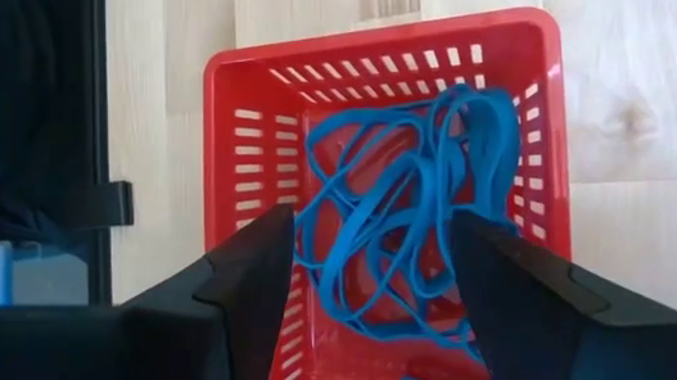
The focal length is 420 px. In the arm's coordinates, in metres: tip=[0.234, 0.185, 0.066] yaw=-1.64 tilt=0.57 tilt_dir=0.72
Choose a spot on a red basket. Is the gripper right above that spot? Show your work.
Red basket: pixel (276, 85)
Going straight down, the gripper lands at: (414, 208)
Offset right in the picture ≈ -0.051 m
Offset up in the picture ≈ 0.046 m
Picture right, in the arm's axes = (cos(yaw), sin(yaw)) = (cos(-1.64), sin(-1.64)) = (-0.069, -0.998)
Picture up, in the arm's axes = (-sin(yaw), cos(yaw)) = (0.998, -0.069)
Move = offset right * picture right + offset up * picture up = -0.051 * (-0.069, -0.998) + 0.046 * (0.998, -0.069) = (0.049, 0.048) m
New position = tip + move = (0.234, 0.185) + (0.049, 0.048) = (0.283, 0.233) m
Length of the move = sqrt(0.049^2 + 0.048^2) = 0.069 m
Lined up (within 0.02 m)? 0.069 >= 0.02, so no
